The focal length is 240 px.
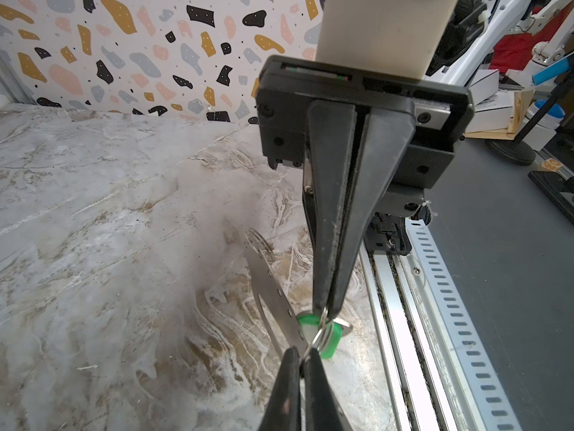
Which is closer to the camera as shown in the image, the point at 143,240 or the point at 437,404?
the point at 437,404

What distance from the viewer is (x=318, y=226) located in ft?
0.320

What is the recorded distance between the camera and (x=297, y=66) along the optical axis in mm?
117

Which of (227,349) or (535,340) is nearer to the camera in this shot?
(227,349)

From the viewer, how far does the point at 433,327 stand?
29.2 cm

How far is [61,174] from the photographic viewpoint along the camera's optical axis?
0.436 meters

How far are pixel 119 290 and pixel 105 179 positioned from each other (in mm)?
218

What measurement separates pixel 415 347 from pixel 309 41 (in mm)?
587

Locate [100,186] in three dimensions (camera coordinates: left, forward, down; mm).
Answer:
(303, 424, -44)

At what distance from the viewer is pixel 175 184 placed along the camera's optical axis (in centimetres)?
43.8

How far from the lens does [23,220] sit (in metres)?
0.368

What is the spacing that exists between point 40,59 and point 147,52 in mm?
227

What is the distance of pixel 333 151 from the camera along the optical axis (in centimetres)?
10.2

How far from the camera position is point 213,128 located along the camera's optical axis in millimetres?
571

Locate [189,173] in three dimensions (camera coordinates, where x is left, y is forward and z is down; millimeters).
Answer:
(176, 461, -71)

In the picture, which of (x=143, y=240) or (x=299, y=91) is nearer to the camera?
(x=299, y=91)

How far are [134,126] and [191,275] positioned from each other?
389mm

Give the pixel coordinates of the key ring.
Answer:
(321, 336)
